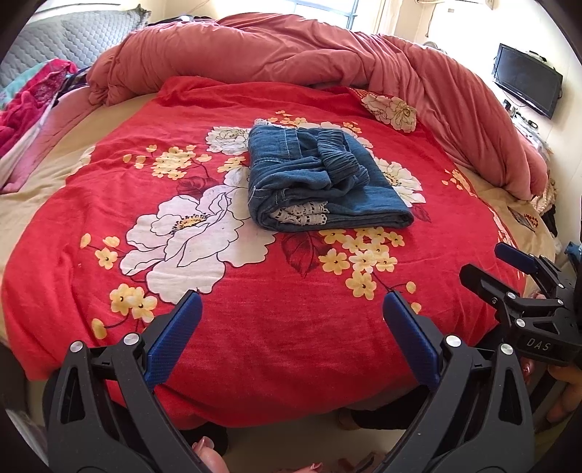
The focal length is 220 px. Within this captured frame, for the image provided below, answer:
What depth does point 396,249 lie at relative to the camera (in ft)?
0.72

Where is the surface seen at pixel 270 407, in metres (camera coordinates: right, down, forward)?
(-0.016, 0.140, 0.138)

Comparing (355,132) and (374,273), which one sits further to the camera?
(355,132)

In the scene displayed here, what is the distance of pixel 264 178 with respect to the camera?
0.634 feet

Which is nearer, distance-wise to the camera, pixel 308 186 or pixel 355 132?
pixel 308 186

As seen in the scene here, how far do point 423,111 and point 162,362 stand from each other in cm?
77.2

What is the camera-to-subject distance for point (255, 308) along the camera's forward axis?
0.16m

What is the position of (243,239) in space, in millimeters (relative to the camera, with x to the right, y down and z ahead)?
(-43, 7, 201)

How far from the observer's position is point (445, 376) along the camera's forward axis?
0.154 feet

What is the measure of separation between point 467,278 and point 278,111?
504 millimetres

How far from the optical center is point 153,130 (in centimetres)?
32.4

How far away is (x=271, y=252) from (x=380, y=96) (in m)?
0.55

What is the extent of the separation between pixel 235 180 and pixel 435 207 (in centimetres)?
30.1

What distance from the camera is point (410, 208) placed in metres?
0.28

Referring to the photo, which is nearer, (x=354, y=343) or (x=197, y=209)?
(x=354, y=343)

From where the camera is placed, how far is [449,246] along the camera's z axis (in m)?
0.24

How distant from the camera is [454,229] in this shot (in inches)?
10.52

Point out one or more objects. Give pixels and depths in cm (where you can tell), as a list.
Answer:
- red floral blanket [254,327]: 15.1 cm
- dark TV [527,84]
- rumpled pink duvet [327,54]: 47.1 cm
